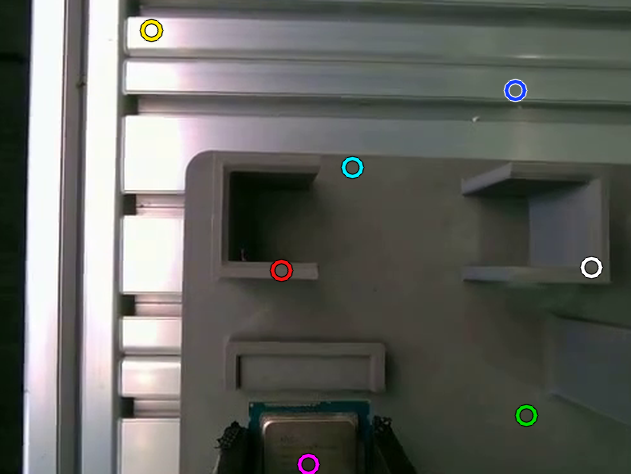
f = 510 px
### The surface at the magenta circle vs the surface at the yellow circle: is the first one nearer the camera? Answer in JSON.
{"value": true}

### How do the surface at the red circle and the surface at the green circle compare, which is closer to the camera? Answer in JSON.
{"value": "surface at the red circle"}

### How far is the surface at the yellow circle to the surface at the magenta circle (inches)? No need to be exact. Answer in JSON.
{"value_in": 7}

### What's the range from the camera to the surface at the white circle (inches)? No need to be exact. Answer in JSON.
{"value_in": 7}

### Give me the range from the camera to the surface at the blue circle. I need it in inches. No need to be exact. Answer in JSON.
{"value_in": 8}

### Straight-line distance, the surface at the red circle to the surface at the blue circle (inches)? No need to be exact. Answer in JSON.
{"value_in": 5}

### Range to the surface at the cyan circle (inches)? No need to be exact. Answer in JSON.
{"value_in": 8}

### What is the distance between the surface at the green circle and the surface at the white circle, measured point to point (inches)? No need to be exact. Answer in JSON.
{"value_in": 3}

